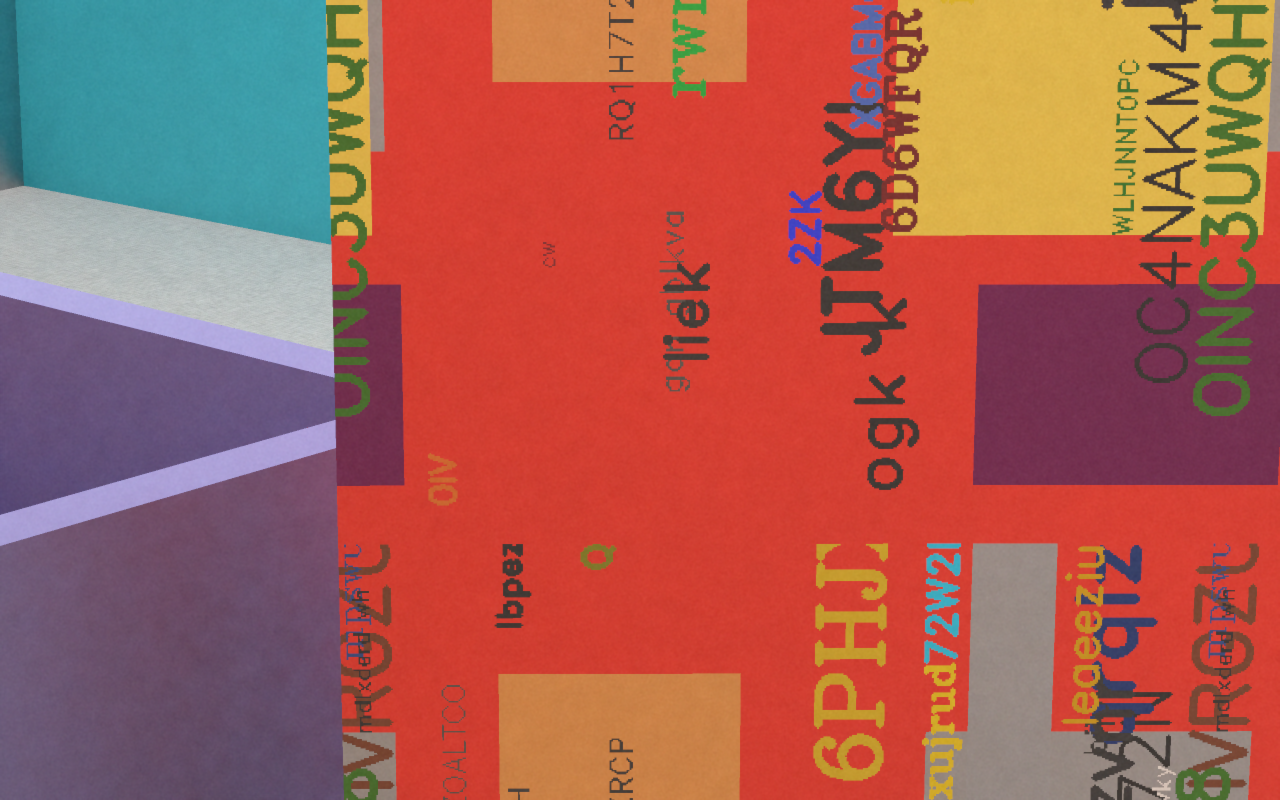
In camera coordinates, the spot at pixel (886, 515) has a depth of 0.53 m.
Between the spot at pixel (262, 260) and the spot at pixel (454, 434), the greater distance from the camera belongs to the spot at pixel (262, 260).
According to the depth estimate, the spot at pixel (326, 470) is 0.61 m from the camera.
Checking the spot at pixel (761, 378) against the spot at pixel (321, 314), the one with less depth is the spot at pixel (761, 378).
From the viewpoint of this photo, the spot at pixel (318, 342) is 4.07 m away.
